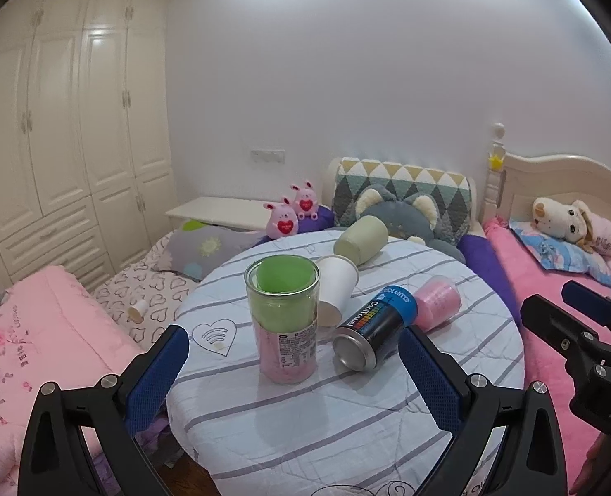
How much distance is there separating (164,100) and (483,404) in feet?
7.575

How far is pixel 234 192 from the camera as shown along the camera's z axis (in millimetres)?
1731

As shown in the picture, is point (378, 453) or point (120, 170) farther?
point (120, 170)

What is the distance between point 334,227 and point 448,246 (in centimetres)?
51.1

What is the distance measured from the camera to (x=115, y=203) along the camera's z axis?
142.5 cm

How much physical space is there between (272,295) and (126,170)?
1.890 m

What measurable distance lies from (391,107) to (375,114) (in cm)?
9.8

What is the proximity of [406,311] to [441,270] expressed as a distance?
0.224 meters

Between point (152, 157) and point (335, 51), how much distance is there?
1.523 meters

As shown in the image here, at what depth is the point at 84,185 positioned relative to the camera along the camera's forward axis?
1.167 meters

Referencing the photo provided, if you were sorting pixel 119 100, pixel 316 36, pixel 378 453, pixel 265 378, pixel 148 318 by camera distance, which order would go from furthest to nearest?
pixel 119 100, pixel 316 36, pixel 148 318, pixel 265 378, pixel 378 453

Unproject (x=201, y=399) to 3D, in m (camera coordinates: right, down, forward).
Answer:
(-0.112, 0.167, 0.227)

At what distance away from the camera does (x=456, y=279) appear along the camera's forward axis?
1.398 feet

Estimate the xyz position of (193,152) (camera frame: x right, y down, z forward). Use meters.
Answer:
(-0.852, -0.741, 1.722)

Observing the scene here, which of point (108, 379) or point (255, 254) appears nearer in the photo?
point (108, 379)

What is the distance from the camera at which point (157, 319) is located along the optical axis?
0.901 m

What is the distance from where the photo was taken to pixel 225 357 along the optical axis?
28.3 centimetres

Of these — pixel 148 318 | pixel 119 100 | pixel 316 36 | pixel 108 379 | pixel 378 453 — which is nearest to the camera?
pixel 108 379

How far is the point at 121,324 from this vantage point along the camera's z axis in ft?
2.738

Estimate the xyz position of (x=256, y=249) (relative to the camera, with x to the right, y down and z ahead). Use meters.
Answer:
(-0.106, 0.002, 0.543)

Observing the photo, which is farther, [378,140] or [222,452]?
[378,140]

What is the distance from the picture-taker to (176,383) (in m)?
0.243

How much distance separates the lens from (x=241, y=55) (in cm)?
124.2
